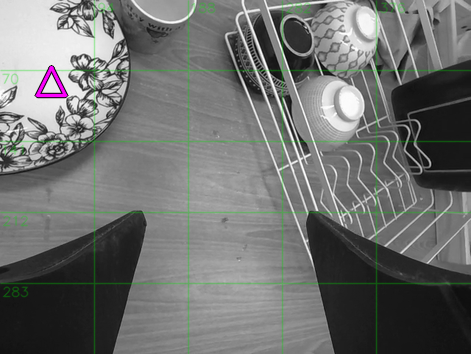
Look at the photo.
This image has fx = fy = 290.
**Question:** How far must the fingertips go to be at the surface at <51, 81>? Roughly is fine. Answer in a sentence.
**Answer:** From the fingertips, the distance to the surface at <51, 81> comes to 22 cm.

